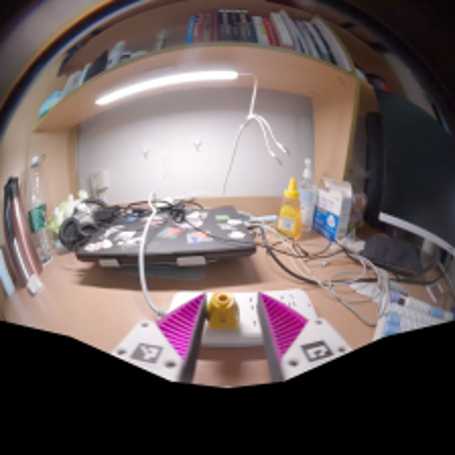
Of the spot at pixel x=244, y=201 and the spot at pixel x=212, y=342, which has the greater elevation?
The spot at pixel x=244, y=201
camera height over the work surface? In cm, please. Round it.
19 centimeters
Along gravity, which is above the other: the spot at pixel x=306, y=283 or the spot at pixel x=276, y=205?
The spot at pixel x=276, y=205
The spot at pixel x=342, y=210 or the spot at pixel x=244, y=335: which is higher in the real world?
The spot at pixel x=342, y=210
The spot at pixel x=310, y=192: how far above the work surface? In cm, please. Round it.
11 centimeters
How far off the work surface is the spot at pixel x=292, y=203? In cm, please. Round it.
9 centimeters
